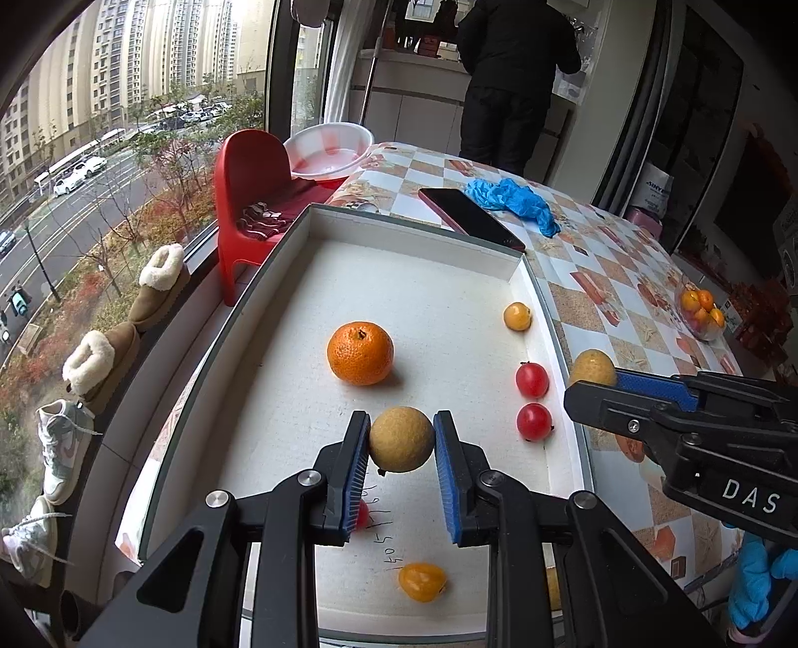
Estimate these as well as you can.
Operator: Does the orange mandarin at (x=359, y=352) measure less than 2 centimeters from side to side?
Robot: No
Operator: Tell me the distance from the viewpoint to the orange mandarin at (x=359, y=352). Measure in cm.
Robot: The orange mandarin at (x=359, y=352) sits about 16.0 centimeters away.
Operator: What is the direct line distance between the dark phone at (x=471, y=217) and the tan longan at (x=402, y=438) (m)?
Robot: That's roughly 0.335 meters.
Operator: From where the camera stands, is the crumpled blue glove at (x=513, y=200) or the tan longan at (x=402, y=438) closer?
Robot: Should be the tan longan.
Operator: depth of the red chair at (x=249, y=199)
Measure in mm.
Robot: Approximately 750 millimeters.
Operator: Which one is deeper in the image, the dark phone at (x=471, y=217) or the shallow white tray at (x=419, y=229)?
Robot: The dark phone is the more distant one.
